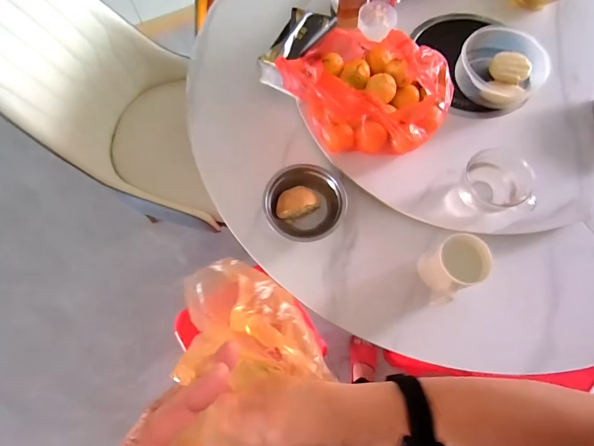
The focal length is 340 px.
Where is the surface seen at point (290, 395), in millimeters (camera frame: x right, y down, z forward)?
(-6, 161, 321)

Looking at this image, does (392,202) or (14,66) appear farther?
(14,66)

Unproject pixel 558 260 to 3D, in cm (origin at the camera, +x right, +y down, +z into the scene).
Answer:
(47.9, 6.9, 63.0)

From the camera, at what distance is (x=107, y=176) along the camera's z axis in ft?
3.34

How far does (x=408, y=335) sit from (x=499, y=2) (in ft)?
2.62

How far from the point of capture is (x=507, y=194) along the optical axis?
59.6 cm

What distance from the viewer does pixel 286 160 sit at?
0.68 m

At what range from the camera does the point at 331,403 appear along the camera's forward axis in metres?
0.31

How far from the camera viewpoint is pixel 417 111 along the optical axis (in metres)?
0.61

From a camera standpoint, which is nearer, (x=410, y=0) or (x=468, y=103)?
(x=468, y=103)

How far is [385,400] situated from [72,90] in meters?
1.07

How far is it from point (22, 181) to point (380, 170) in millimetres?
1658

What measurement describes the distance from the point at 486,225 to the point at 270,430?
1.628 feet

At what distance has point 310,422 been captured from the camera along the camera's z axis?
1.004 ft

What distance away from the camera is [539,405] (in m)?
0.27

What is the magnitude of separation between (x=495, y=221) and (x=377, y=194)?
0.20m

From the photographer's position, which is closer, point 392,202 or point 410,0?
point 392,202

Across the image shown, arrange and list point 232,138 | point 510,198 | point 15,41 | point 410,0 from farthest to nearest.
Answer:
point 410,0 > point 15,41 > point 232,138 > point 510,198

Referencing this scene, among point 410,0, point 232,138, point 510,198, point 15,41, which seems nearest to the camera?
point 510,198

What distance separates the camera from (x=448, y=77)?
652 mm

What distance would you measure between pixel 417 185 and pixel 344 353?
974mm

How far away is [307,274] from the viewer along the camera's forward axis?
0.60 m

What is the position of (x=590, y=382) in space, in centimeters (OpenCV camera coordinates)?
(69.1, 37.6, 81.0)
